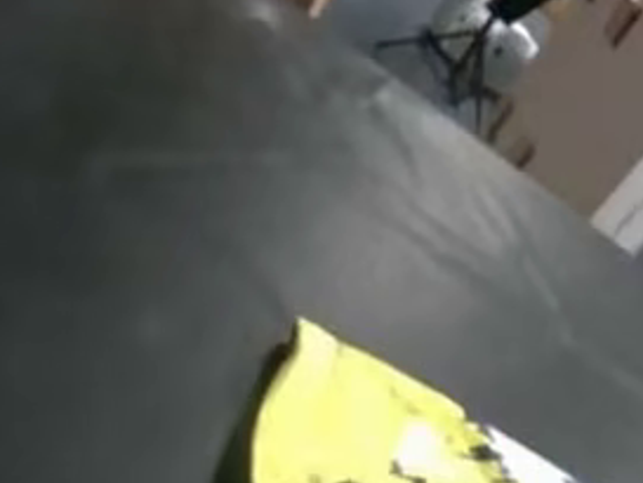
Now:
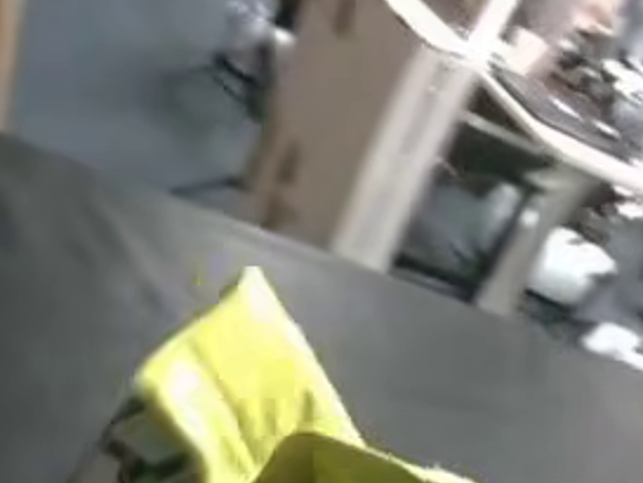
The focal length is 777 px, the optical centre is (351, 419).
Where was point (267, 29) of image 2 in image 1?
[485, 15]
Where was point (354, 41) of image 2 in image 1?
[628, 53]
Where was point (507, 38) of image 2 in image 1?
out of view
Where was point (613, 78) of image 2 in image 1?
out of view
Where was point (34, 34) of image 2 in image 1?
out of view
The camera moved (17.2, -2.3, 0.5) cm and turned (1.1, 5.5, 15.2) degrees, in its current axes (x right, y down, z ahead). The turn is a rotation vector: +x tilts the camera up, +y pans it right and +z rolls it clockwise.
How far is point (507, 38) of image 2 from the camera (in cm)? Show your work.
In image 1: out of view, so can't triangulate
Depth ≈ 188.2 cm
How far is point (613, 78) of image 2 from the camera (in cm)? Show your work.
In image 1: out of view, so can't triangulate
Depth ≈ 261.5 cm
